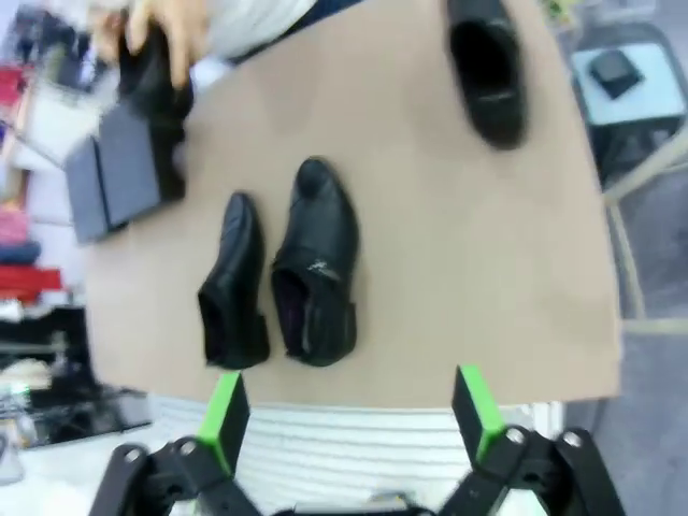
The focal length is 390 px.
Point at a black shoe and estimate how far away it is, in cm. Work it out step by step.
Location: (314, 263)
Edge pixels: (275, 261), (354, 263)
Apparent size = sqrt((354 - 275)^2 + (263 - 261)^2) = 79 px
Actual size ≈ 10.0 cm
Distance from the camera = focal length * actual size / apparent size = 390 * 10.0 / 79 = 49.4 cm
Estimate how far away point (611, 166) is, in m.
0.980
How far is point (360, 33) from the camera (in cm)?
51.4
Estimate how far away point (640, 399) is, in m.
0.954
